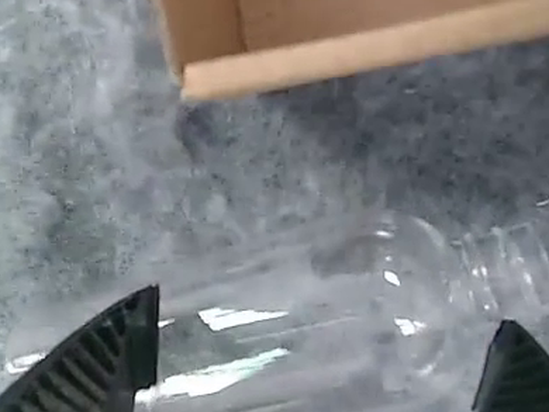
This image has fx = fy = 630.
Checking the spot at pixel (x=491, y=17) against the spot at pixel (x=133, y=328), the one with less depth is the spot at pixel (x=491, y=17).
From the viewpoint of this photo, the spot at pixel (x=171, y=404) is 6.5 inches away.
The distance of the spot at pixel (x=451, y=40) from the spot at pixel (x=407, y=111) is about 2.4 inches.
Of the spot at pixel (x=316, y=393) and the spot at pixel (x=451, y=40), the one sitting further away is the spot at pixel (x=316, y=393).
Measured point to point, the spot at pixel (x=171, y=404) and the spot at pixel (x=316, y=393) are 1.5 inches apart.
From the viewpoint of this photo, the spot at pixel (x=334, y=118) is 5.8 inches away.
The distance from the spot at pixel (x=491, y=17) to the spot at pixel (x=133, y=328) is 3.1 inches.
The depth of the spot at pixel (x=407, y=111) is 5.6 inches.
